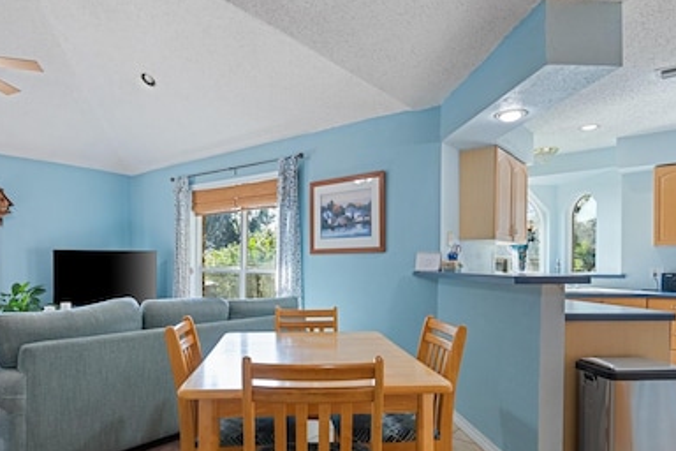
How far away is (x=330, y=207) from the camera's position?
423 cm

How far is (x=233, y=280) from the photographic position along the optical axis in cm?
543

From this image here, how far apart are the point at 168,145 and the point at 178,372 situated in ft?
14.4

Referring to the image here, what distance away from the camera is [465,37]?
258 centimetres

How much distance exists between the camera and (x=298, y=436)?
1.20 metres

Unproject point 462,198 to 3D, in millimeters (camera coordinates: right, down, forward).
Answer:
(1030, -200, 3664)

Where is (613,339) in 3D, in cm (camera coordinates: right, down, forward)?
(143, 60, 222)

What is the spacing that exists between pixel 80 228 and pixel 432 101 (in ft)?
16.2

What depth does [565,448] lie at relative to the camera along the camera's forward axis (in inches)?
84.4

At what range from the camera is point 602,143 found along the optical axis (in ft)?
15.5

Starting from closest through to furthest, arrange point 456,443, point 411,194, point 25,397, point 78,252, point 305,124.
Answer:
point 25,397 < point 456,443 < point 411,194 < point 305,124 < point 78,252

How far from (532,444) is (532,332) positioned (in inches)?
22.8

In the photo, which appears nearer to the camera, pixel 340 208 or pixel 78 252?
pixel 340 208

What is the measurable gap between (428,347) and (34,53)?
4653mm

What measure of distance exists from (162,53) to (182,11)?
65 centimetres

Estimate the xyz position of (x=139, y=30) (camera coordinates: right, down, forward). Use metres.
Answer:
(-1.67, -1.60, 3.79)

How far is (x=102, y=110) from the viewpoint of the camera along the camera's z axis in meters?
5.22

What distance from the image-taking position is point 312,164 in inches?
175

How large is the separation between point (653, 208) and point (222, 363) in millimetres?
4472

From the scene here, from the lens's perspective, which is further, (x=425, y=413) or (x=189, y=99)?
(x=189, y=99)

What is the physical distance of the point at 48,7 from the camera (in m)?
3.99

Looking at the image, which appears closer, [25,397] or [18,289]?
[25,397]

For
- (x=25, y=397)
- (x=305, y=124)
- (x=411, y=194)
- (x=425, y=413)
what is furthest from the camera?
(x=305, y=124)
